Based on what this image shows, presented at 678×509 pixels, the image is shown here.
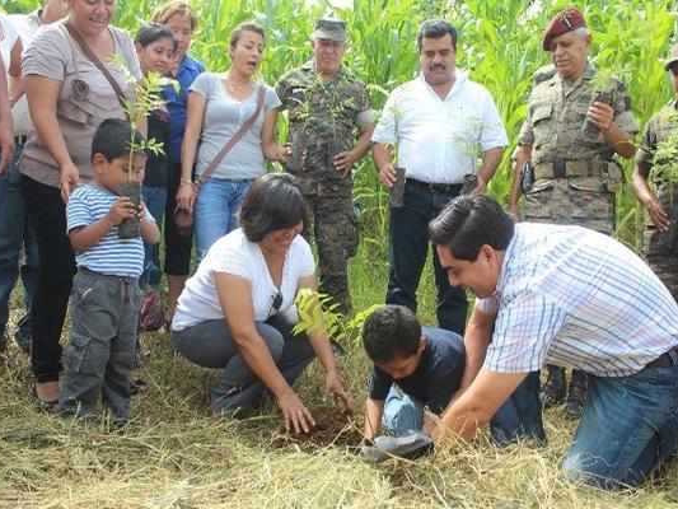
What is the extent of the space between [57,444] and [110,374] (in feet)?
1.72

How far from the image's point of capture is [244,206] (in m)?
4.08

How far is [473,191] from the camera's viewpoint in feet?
17.2

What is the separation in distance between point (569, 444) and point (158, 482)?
5.62ft

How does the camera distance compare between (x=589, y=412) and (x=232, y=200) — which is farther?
(x=232, y=200)

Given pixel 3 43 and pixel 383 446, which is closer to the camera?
pixel 383 446

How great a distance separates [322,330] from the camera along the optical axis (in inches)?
163

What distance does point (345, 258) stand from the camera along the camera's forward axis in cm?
569

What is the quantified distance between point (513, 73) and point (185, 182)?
2.66 meters

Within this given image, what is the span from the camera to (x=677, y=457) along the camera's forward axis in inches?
146

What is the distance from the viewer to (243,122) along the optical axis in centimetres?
539

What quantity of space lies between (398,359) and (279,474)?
0.61 meters

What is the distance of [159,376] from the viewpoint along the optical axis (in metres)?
4.80

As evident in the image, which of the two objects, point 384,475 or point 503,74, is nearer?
point 384,475

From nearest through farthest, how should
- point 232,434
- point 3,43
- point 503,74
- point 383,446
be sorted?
point 383,446
point 232,434
point 3,43
point 503,74

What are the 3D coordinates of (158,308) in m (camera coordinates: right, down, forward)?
(-0.95, 0.29, 5.24)

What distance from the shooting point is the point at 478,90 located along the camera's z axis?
5.52 meters

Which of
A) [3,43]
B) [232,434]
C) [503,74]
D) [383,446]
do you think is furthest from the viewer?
[503,74]

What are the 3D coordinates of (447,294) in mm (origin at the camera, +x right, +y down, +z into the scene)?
(584, 217, 5354)

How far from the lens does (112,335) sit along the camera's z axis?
13.1 feet

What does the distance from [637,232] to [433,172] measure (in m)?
1.50

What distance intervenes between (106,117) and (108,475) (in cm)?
167

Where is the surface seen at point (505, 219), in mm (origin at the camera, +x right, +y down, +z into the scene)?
(547, -115, 3253)
